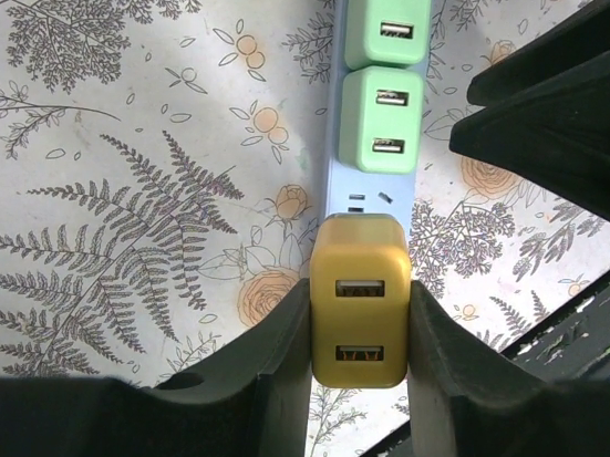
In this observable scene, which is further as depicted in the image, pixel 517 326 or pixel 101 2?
pixel 517 326

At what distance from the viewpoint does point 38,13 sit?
22.9cm

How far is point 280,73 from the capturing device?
24.2 centimetres

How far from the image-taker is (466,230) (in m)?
0.27

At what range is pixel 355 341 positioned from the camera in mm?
122

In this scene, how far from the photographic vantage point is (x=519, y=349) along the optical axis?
29.0 centimetres

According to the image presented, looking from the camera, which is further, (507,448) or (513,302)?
(513,302)

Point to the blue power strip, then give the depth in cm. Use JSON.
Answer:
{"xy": [369, 197], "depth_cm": 23.1}

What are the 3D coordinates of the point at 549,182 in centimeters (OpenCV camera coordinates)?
(9.6, -1.8, 17.5)

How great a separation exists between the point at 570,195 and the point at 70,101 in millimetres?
225

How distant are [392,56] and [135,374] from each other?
8.26 inches

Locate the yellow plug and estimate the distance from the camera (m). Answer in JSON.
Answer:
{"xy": [360, 301], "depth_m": 0.119}

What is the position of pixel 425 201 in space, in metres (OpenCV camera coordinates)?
(0.069, -0.015, 0.263)

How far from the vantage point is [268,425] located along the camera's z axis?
6.8 cm

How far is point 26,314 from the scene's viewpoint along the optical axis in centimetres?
25.6

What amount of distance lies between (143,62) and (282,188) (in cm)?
8.8

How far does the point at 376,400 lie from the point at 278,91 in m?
0.19

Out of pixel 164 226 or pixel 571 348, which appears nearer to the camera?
pixel 164 226

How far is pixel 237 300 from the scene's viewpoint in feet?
0.87
